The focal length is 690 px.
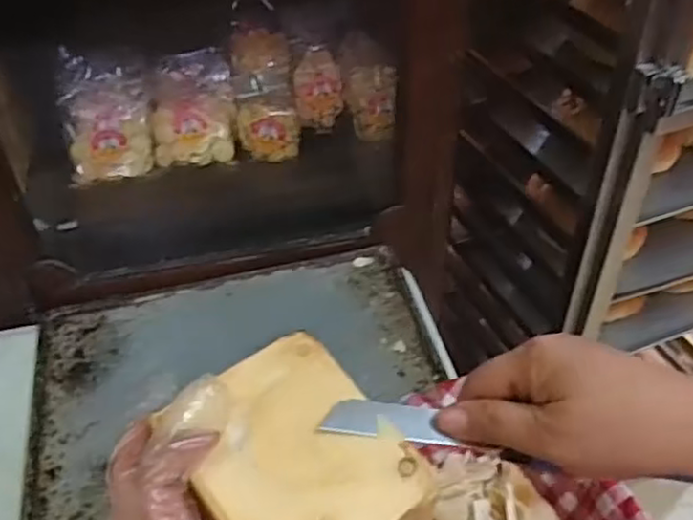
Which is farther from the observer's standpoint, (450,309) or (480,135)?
(450,309)

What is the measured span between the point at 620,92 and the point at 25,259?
676 millimetres

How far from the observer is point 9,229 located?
0.765m

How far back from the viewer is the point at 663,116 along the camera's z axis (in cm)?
68.4

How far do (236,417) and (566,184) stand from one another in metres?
0.678

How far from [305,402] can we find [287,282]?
0.541 metres

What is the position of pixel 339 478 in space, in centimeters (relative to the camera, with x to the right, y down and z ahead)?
(-0.3, 10.3, 32.5)

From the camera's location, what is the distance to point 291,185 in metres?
1.090

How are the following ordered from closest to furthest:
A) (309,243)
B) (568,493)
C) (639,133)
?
(568,493) → (639,133) → (309,243)

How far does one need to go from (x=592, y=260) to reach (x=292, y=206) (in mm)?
478

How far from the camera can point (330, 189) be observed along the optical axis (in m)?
1.086

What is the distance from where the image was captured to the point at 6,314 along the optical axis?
2.726 feet

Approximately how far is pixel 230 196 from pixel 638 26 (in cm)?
64.2

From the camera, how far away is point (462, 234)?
1210 mm

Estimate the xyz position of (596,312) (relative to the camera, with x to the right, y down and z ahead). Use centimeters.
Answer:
(32.4, 6.7, 88.7)

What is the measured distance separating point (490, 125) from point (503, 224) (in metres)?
0.158

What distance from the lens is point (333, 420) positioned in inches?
13.45

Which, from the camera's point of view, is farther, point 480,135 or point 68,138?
point 480,135

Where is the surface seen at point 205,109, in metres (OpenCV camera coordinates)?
(-0.190, -0.203, 0.926)

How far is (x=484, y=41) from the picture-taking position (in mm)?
966

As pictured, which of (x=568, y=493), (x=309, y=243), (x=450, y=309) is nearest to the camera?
(x=568, y=493)

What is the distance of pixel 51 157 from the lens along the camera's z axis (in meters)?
0.948
